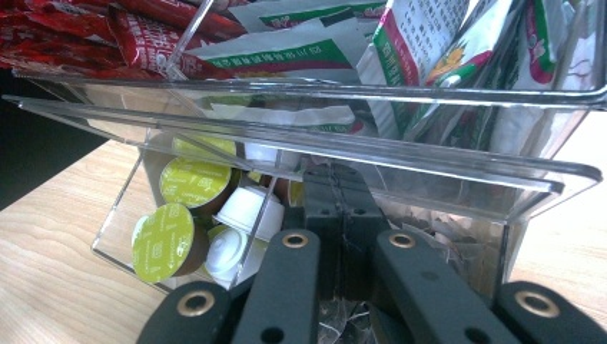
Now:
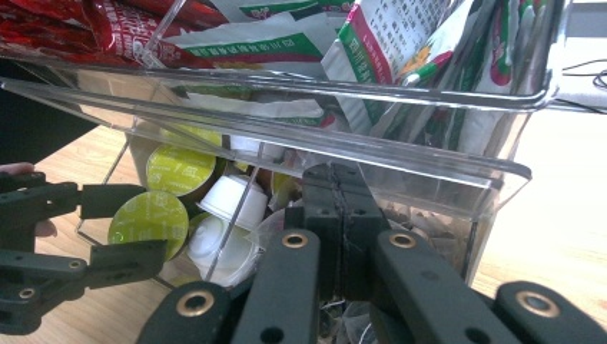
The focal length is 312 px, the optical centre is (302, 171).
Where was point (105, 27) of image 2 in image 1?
[129, 42]
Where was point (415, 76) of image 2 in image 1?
[456, 77]
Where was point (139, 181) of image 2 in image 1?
[153, 195]
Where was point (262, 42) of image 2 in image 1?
[288, 50]
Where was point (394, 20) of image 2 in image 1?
[421, 23]
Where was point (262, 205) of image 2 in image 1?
[280, 216]
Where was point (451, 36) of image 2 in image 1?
[488, 36]
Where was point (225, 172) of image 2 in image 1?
[240, 183]
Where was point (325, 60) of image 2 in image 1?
[360, 65]
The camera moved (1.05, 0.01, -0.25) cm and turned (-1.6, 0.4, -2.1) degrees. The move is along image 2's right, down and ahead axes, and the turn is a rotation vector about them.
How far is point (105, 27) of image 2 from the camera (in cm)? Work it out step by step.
In image 1: (129, 42)
Lens distortion: small
With the camera's turn undone = (129, 42) rotated by (1.6, -0.4, 2.1) degrees = (129, 25)
Disparity in x = 129 - 105 = 24 px
Pixels from centre = 129 - 302 = -173 px
Depth = (focal length * move right - pixels from centre * move ahead) / disparity = (312 * 1.05 - (-173) * (-0.25)) / 24 = (327.6 - 43.25) / 24 = 284.35 / 24 = 11.8 cm
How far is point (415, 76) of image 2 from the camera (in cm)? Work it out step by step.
In image 1: (456, 77)
Lens distortion: small
With the camera's turn undone = (456, 77) rotated by (1.6, -0.4, 2.1) degrees = (458, 73)
Disparity in x = 458 - 415 = 43 px
Pixels from centre = 458 - 302 = 156 px
Depth = (focal length * move right - pixels from centre * move ahead) / disparity = (312 * 1.05 - 156 * (-0.25)) / 43 = (327.6 - (-39)) / 43 = 366.6 / 43 = 8.5 cm
